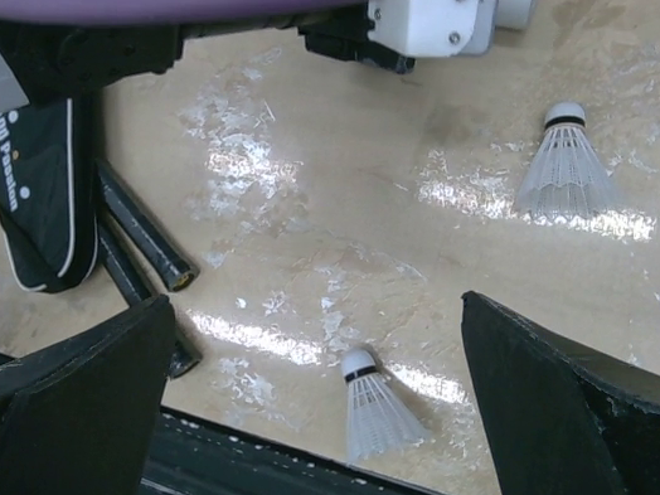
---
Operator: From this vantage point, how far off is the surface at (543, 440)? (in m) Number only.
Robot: 0.095
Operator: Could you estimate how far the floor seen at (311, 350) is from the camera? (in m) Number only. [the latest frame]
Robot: 0.411
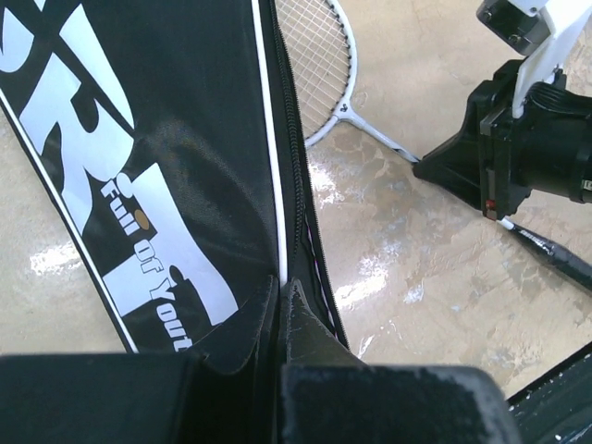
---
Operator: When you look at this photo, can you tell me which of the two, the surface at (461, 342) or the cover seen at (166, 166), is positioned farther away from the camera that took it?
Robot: surface at (461, 342)
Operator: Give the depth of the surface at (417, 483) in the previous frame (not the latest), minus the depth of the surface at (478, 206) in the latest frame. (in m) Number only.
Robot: 0.086
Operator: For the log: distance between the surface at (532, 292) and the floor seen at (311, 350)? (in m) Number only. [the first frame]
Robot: 0.177
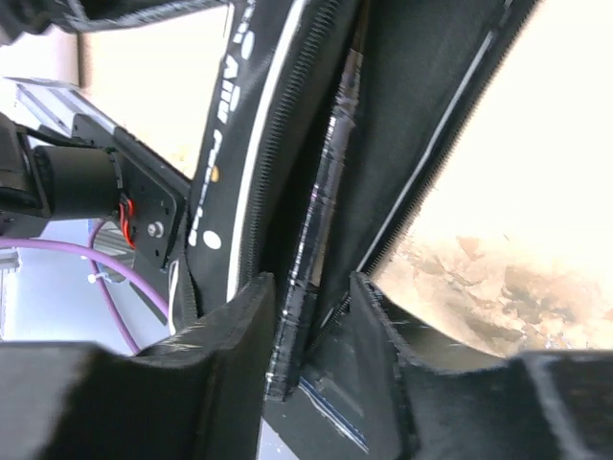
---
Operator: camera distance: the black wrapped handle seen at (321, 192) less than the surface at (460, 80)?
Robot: nope
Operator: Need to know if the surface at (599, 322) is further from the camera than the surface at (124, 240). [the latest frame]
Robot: nope
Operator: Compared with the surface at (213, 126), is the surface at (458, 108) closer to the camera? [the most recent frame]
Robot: yep
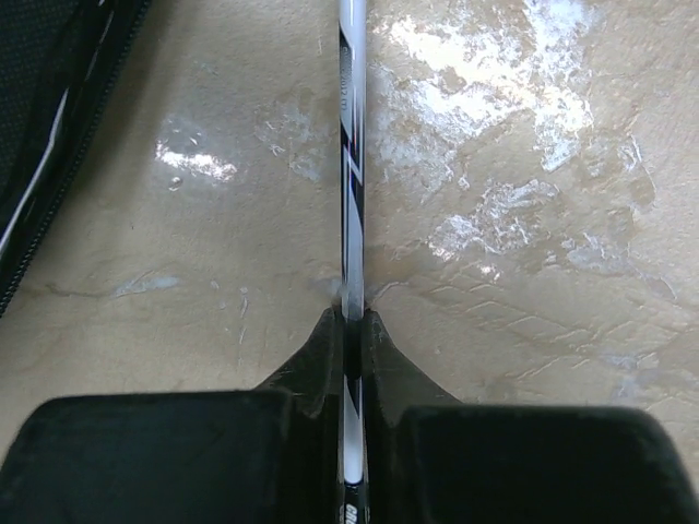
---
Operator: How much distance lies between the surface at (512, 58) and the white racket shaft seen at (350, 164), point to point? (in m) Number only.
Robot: 0.055
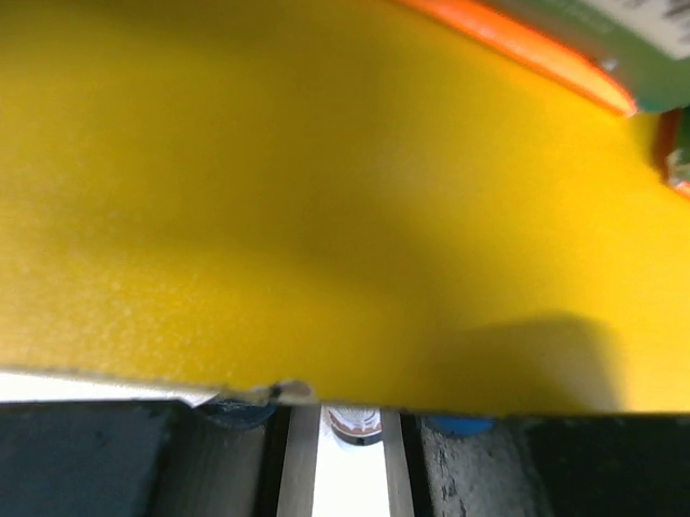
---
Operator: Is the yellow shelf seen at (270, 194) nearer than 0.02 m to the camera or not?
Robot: nope
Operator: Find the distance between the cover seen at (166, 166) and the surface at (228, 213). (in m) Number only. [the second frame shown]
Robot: 0.042
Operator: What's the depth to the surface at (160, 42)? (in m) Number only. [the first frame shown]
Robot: 0.230
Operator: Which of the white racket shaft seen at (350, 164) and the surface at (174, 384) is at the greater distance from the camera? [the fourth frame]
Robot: surface at (174, 384)
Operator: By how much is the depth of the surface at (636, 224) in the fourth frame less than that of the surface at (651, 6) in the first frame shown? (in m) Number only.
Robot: 0.213
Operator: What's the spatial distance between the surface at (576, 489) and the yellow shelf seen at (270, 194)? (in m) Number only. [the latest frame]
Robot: 0.036
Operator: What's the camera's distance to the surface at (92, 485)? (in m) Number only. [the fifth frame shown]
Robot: 0.029
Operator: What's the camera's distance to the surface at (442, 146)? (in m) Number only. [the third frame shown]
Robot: 0.171
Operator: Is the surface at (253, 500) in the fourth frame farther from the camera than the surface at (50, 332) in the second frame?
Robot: nope
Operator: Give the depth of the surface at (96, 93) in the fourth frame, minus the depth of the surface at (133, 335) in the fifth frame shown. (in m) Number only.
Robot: 0.077
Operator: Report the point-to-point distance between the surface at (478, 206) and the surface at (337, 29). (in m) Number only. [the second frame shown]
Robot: 0.207
